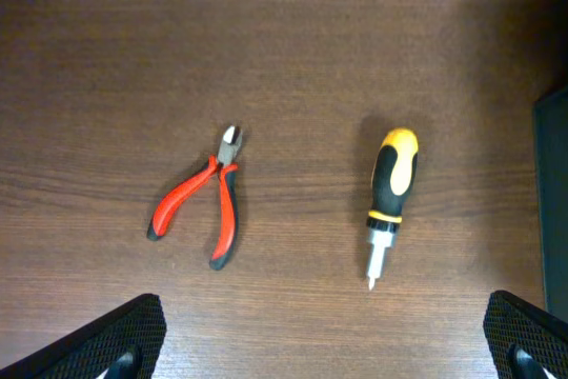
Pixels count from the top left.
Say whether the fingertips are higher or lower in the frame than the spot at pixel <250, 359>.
Higher
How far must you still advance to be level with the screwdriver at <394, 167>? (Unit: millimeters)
150mm
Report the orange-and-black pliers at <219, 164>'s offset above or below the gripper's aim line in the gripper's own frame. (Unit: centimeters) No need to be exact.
Down 3cm
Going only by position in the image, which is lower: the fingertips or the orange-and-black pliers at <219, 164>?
The fingertips
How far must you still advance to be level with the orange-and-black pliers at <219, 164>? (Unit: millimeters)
177mm
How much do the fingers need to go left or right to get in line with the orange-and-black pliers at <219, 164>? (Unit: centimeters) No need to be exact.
Left 8cm
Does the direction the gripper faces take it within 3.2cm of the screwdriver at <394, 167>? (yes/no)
No
